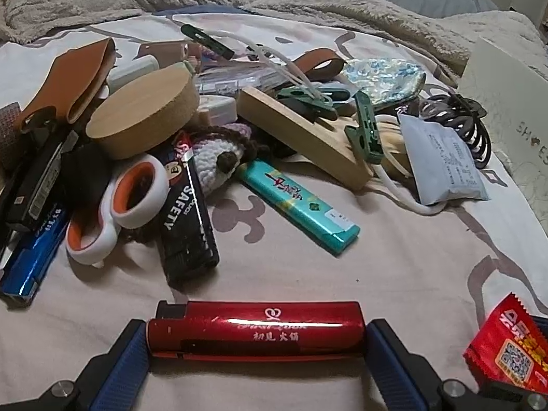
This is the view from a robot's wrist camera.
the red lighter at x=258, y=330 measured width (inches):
0.9
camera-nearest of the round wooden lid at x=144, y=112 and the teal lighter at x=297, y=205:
round wooden lid
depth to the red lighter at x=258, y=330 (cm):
10.9
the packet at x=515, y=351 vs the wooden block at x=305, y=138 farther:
wooden block
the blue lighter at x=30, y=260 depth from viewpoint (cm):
12.2
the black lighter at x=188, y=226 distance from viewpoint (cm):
14.0
